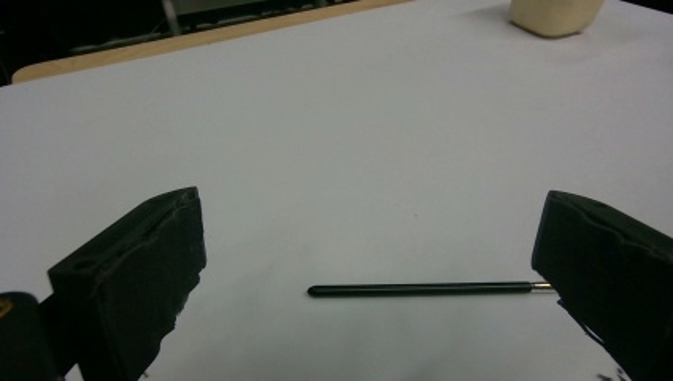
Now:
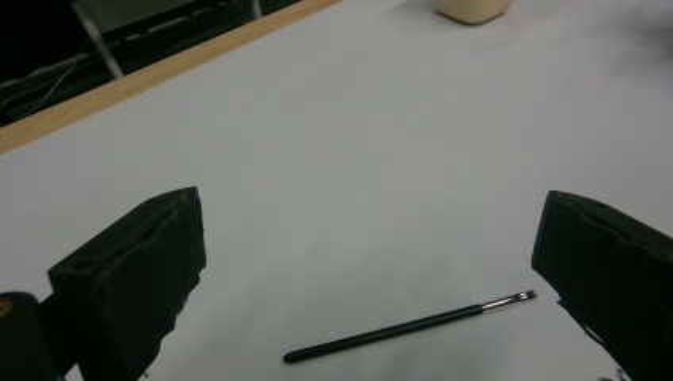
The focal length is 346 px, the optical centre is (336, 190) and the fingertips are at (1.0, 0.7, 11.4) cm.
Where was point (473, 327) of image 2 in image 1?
[515, 304]
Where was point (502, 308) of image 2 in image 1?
[548, 292]
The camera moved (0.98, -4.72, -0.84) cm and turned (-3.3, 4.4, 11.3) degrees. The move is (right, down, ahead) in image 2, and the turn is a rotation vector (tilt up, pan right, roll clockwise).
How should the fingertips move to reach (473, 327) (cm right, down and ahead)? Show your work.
Same point in image 1: (515, 304)
Lens distortion: small
Corrected for the turn = (515, 304) rotated by (3.3, -4.4, -11.3) degrees = (496, 246)
Parallax in y = 246 − 327 = -81 px
Pixels from centre = 246 − 190 = 56 px
Depth = (focal length × move down − pixels from centre × move ahead) ÷ parallax = (346 × (-4.72) − 56 × (-0.84)) ÷ (-81) = (-1633.12 − (-47.04)) ÷ (-81) = -1586.08 ÷ (-81) = 19.6 cm
Right of the camera = (x − centre x) × depth ÷ focal length = (473 − 336) × 19.6 ÷ 346 = 7.8 cm
Down from the camera = (y − centre y) × depth ÷ focal length = (327 − 190) × 19.6 ÷ 346 = 7.8 cm
Offset = (right, down, depth) − fingertips = (7.8, 7.8, 19.6) − (1.0, 0.7, 11.4) = (6.8, 7.1, 8.2) cm
Between the fingers? no
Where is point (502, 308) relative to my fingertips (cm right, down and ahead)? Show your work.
Same point in image 1: (548, 292)
Lens distortion: small
Corrected for the turn = (548, 292) rotated by (3.3, -4.4, -11.3) degrees = (524, 229)
Parallax in y = 229 − 308 = -79 px
Pixels from centre = 229 − 190 = 39 px
Depth = (focal length × move down − pixels from centre × move ahead) ÷ parallax = (346 × (-4.72) − 39 × (-0.84)) ÷ (-79) = (-1633.12 − (-32.76)) ÷ (-79) = -1600.36 ÷ (-79) = 20.3 cm
Right of the camera = (x − centre x) × depth ÷ focal length = (502 − 336) × 20.3 ÷ 346 = 9.7 cm
Down from the camera = (y − centre y) × depth ÷ focal length = (308 − 190) × 20.3 ÷ 346 = 6.9 cm
Offset = (right, down, depth) − fingertips = (9.7, 6.9, 20.3) − (1.0, 0.7, 11.4) = (8.7, 6.2, 8.9) cm
Between the fingers? no
